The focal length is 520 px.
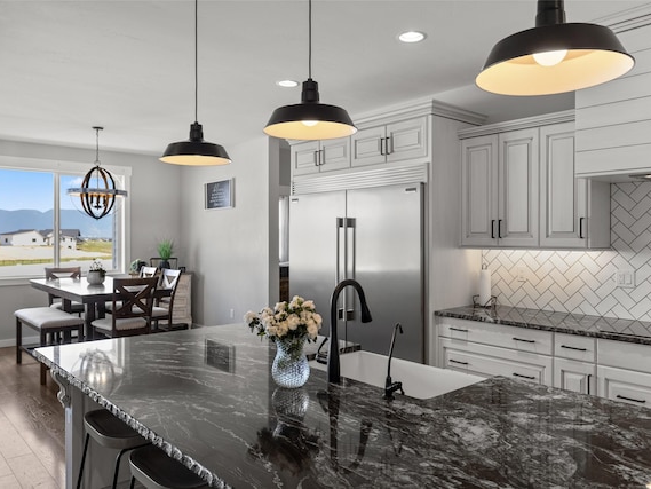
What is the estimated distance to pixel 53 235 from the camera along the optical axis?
6807mm

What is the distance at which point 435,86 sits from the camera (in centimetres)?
387

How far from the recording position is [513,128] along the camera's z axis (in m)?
3.48

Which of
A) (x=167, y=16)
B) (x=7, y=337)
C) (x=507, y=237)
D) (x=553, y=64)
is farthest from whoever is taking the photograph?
(x=7, y=337)

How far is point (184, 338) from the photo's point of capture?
8.73 ft

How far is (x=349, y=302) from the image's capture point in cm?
408

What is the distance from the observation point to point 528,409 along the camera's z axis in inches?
62.1

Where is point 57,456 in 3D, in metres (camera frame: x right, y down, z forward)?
(-1.65, 1.30, 3.21)

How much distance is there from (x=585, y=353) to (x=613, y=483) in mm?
1961

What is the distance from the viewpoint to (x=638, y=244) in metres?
3.13

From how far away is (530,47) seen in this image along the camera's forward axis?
3.93 ft

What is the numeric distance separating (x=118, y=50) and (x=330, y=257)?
2151 millimetres

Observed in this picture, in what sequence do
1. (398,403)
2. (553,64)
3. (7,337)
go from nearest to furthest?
1. (553,64)
2. (398,403)
3. (7,337)

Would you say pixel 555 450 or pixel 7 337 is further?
pixel 7 337

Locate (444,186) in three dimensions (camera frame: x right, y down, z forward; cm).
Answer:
(87, -43, 376)

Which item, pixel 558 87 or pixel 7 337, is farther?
pixel 7 337

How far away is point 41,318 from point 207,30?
3.63 metres

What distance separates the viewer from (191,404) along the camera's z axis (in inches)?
64.4

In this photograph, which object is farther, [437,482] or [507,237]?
[507,237]

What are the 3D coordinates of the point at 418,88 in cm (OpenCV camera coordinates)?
(71, -119, 394)

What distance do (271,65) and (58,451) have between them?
2.84 metres

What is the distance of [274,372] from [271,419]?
31 cm

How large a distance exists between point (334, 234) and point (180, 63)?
5.69ft
